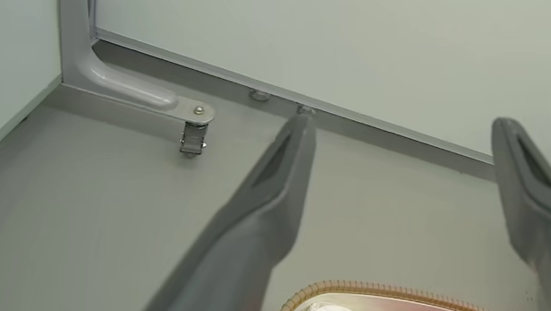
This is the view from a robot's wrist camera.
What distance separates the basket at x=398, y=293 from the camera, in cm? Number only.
47.8
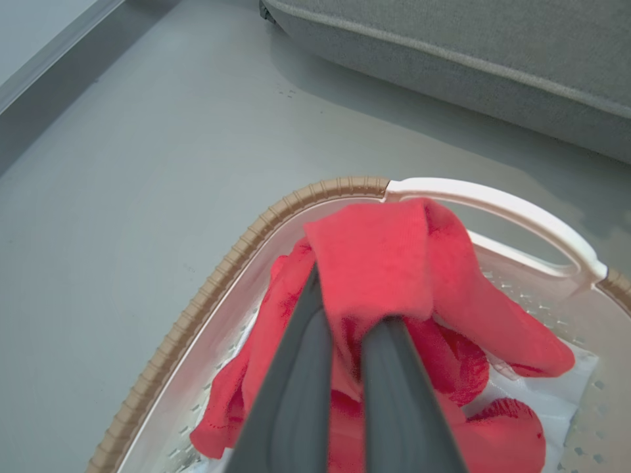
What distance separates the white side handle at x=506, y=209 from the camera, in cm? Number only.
14.4
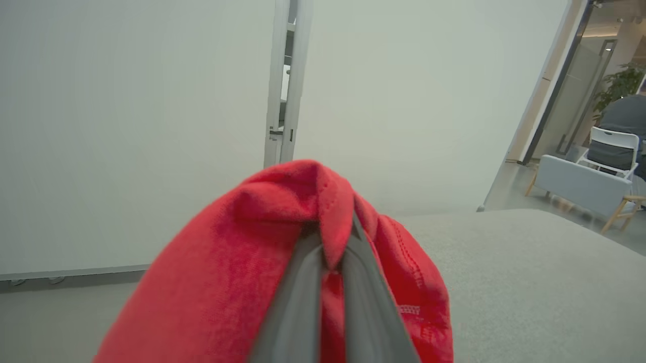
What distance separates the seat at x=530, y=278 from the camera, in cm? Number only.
44.2
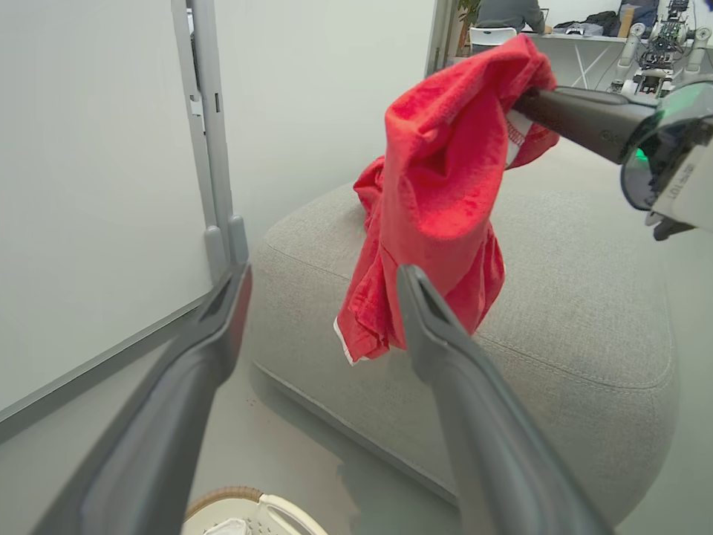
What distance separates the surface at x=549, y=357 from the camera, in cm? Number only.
37.8
